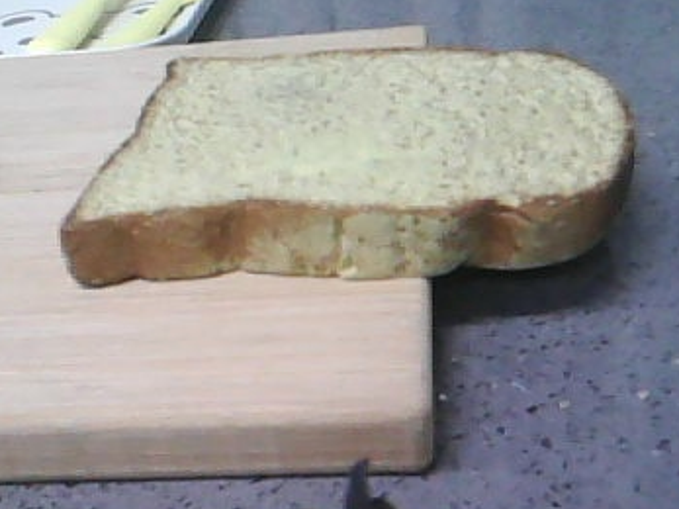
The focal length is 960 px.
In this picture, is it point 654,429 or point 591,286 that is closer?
point 654,429

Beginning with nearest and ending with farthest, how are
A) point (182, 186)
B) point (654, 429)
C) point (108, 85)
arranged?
point (654, 429), point (182, 186), point (108, 85)

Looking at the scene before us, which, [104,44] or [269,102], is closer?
[269,102]

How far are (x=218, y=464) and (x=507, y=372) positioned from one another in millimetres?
73

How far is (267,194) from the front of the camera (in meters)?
0.25

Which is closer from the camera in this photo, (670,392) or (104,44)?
(670,392)

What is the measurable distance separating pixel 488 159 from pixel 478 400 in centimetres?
6.7

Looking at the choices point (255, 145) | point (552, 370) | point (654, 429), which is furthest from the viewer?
point (255, 145)

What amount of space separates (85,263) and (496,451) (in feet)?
0.37

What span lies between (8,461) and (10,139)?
16.3 cm

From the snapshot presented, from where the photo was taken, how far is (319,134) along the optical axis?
27.8cm

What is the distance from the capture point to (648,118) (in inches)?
13.55

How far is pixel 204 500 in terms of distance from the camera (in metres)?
0.20

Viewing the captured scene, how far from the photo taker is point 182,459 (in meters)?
0.20

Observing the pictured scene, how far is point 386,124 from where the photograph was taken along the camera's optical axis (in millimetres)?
279

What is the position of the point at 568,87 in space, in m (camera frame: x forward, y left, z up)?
(0.291, -0.067, 0.049)

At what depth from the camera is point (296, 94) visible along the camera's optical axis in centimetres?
30.5

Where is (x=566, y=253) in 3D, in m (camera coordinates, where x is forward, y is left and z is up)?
(0.242, -0.057, 0.000)

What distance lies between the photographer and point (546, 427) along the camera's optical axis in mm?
210

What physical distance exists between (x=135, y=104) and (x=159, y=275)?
0.13 meters

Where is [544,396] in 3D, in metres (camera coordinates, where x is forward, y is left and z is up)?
(0.219, -0.047, -0.032)

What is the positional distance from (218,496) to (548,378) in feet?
0.27

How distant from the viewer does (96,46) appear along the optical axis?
46.4 cm
